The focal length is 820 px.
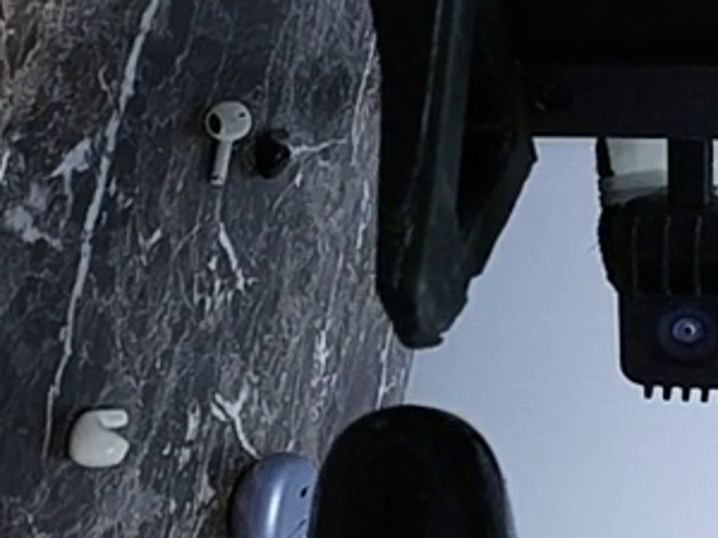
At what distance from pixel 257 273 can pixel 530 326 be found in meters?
0.45

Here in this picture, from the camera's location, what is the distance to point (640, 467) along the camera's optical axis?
2.199ft

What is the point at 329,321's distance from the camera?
1.580ft

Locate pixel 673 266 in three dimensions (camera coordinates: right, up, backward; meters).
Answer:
(0.073, 0.000, -0.181)

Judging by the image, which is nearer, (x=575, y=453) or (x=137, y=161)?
(x=137, y=161)

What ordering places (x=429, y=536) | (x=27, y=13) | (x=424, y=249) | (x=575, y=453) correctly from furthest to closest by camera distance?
(x=575, y=453), (x=27, y=13), (x=424, y=249), (x=429, y=536)

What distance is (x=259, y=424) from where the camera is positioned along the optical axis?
1.274ft

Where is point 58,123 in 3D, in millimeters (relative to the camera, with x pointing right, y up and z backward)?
(-84, 40, -217)

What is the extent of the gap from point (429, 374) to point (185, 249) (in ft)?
1.58

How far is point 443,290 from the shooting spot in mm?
111

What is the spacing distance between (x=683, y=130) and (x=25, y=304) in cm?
17.1

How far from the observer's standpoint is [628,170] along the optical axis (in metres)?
0.18

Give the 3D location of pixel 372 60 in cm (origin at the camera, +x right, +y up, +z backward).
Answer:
(0.8, 13.3, -51.3)

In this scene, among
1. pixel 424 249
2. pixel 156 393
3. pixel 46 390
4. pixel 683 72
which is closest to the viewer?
pixel 424 249

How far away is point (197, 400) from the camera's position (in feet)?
1.05

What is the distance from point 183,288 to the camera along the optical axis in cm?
30.3

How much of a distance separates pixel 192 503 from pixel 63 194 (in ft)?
0.50

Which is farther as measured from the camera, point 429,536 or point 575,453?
point 575,453

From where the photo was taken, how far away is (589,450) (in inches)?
27.06

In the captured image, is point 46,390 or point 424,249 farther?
point 46,390

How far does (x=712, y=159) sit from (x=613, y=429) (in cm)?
56.8

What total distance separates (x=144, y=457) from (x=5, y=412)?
0.278 feet

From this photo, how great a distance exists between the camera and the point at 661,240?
0.589 ft
